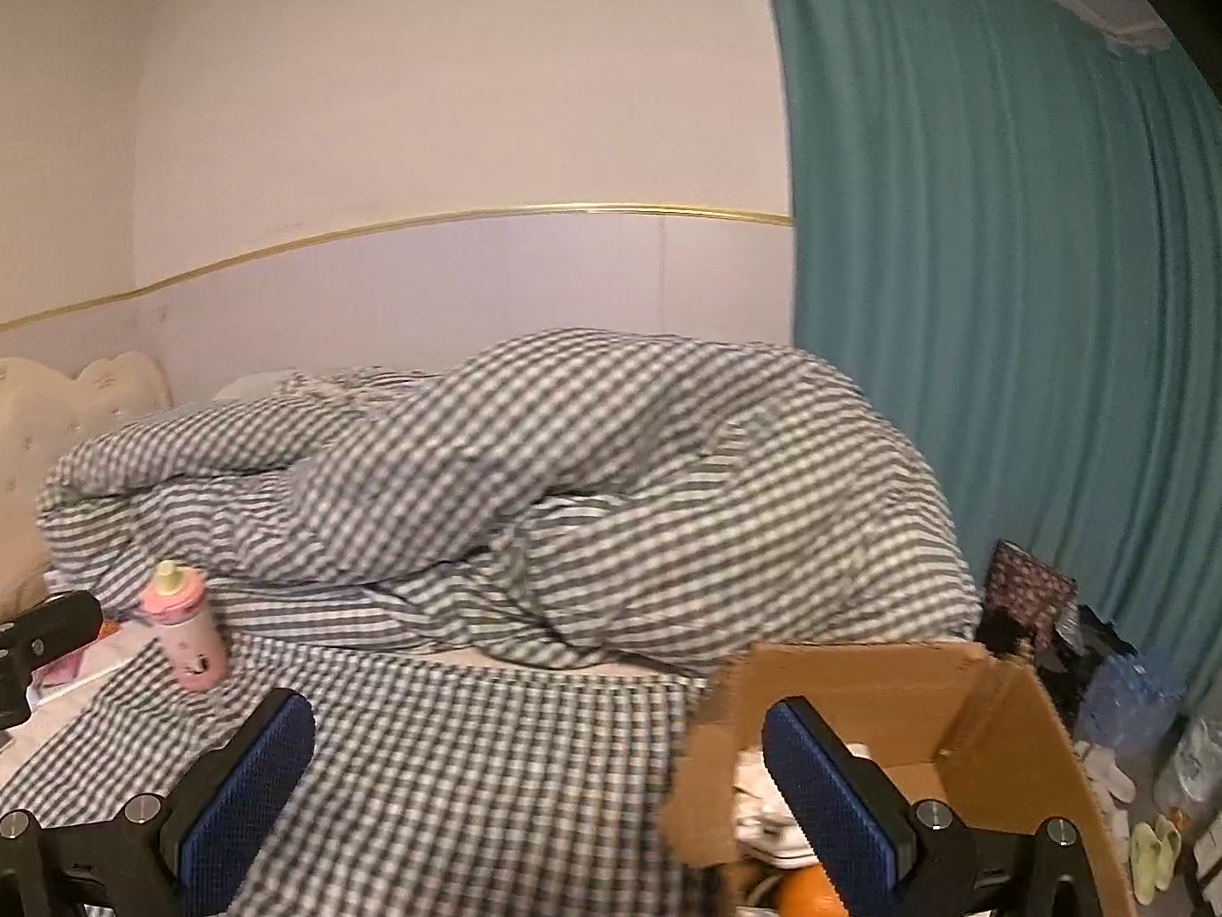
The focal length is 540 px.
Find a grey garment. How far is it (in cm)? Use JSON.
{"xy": [572, 498], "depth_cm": 54.8}
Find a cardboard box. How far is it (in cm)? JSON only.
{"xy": [961, 727], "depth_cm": 34.7}
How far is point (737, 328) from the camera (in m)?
1.215
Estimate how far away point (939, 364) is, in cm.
118.7
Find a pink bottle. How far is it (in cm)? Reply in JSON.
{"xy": [173, 601], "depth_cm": 51.1}
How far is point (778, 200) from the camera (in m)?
1.046
